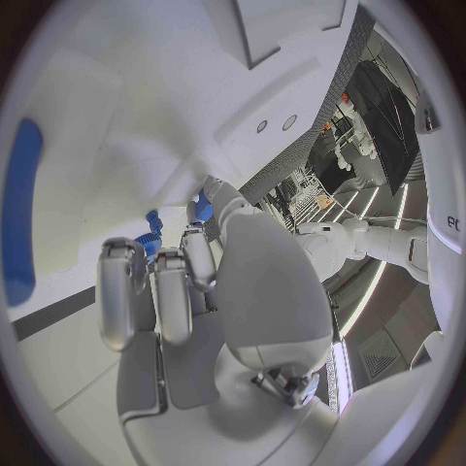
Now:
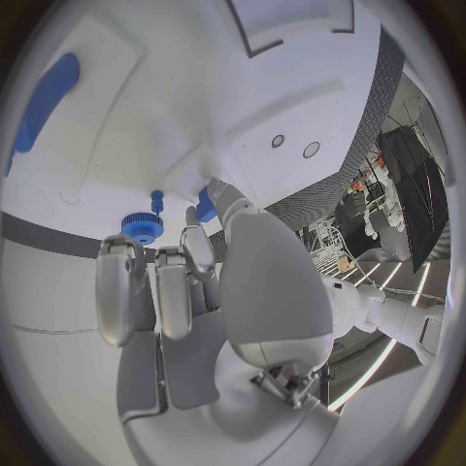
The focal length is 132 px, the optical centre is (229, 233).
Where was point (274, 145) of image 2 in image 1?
[258, 130]
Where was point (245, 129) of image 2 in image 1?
[233, 126]
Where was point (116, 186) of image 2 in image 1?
[110, 228]
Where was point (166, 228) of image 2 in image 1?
[165, 236]
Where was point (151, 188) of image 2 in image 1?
[146, 211]
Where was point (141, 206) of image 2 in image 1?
[138, 232]
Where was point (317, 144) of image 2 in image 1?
[295, 116]
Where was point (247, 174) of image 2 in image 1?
[234, 162]
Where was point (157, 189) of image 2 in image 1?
[152, 210]
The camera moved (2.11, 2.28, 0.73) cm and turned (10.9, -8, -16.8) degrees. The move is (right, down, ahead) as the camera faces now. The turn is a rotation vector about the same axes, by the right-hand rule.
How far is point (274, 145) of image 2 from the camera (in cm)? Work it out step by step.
Same point in image 1: (258, 130)
Lens distortion: too large to triangulate
Depth ~ 11.0 cm
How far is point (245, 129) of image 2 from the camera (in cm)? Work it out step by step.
Same point in image 1: (233, 126)
Lens distortion: too large to triangulate
Depth ~ 9.4 cm
